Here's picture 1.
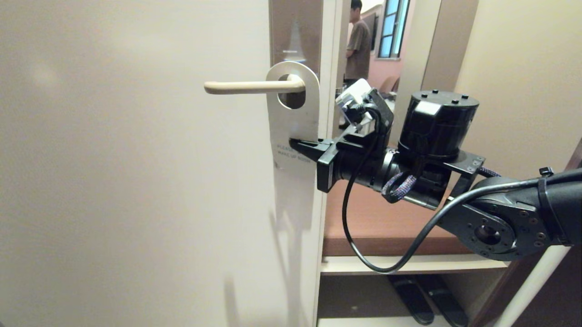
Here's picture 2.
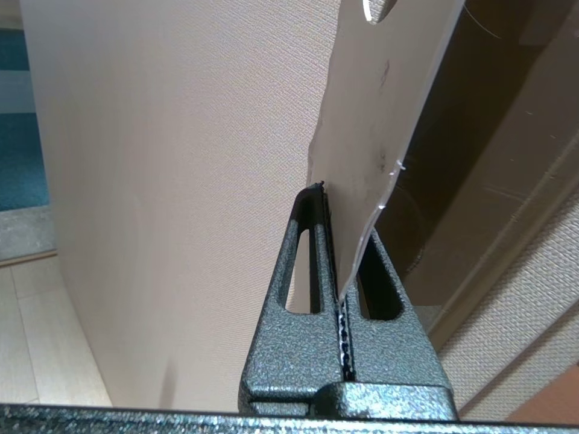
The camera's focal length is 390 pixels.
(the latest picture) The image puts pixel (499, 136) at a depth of 4.1 in.
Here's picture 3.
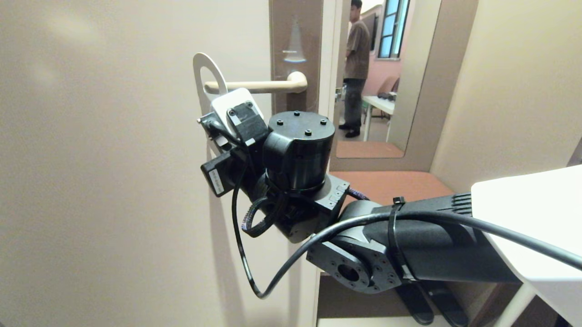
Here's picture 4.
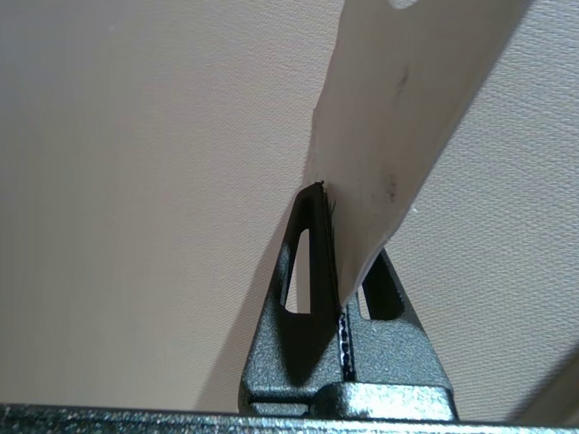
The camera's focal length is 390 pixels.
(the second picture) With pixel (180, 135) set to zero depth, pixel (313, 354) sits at -8.7 in.
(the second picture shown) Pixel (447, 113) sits 4.5 in from the camera.
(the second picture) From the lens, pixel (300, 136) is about 7.3 in away.
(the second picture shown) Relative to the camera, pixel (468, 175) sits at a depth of 4.5 in.
